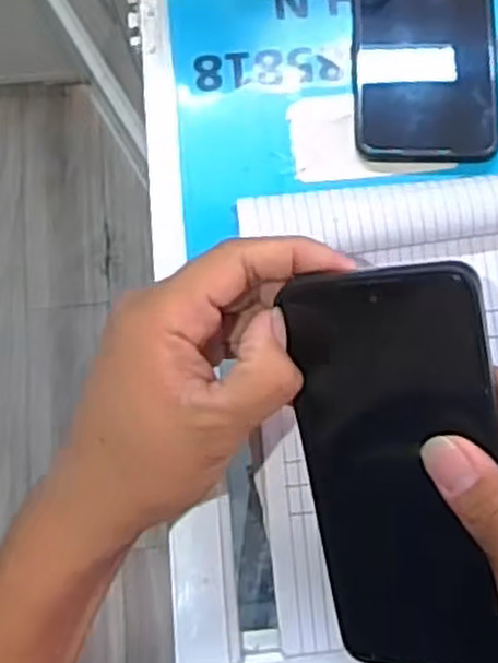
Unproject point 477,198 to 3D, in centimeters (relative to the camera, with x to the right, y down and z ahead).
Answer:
(11.5, -6.7, 40.5)

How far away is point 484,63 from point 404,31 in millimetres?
48

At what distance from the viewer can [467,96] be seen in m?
0.43

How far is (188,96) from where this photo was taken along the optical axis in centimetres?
45.3

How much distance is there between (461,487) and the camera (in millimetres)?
305

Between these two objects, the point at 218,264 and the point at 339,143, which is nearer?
the point at 218,264

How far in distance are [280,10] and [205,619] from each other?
0.33 metres

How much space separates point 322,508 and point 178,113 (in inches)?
9.03

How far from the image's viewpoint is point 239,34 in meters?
0.46

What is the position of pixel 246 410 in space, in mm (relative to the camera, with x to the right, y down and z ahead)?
(-1, 29, 308)

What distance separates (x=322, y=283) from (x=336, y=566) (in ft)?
0.40

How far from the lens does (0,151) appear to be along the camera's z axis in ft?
5.33

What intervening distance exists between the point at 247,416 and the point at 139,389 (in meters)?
0.04

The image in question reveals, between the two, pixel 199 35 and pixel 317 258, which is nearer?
pixel 317 258

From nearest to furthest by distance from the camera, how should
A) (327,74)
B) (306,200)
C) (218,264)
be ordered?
1. (218,264)
2. (306,200)
3. (327,74)

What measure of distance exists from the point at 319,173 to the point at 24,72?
4.677 ft

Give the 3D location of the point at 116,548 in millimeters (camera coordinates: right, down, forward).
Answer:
(-51, 85, 337)

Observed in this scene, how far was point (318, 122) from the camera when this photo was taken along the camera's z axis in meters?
0.45

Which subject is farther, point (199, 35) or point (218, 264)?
point (199, 35)

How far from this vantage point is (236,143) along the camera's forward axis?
0.45 metres

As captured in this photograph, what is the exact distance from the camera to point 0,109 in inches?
65.69

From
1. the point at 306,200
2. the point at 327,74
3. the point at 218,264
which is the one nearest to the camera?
the point at 218,264

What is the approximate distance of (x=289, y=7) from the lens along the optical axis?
46.2cm
